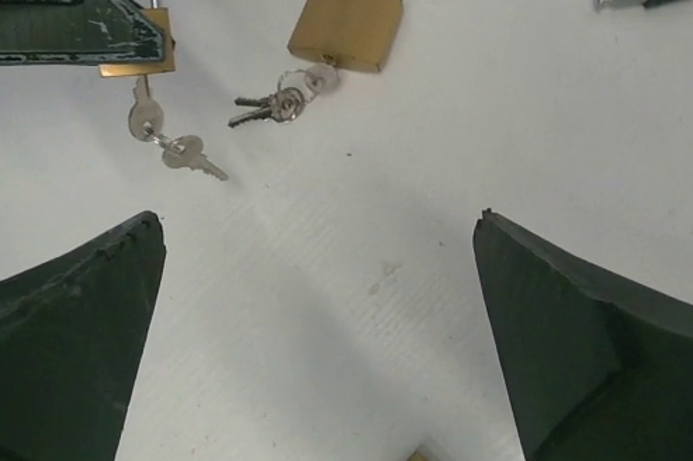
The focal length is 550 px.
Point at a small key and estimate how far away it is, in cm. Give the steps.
Pixel: (146, 114)
Endpoints: (143, 139), (149, 88)
Span in the image = √((149 − 143)² + (139 − 88)²) = 51 px
Real span ≈ 2.2 cm
Distance = focal length × real span ÷ span in the image = 550 × 2.2 ÷ 51 = 23.7 cm
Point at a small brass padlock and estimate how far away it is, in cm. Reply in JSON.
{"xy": [346, 28], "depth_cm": 30.8}
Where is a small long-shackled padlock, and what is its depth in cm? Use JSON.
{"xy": [156, 14], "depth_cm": 21.6}
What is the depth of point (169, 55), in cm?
22.0
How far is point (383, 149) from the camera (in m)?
0.295
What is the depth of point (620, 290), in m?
0.092
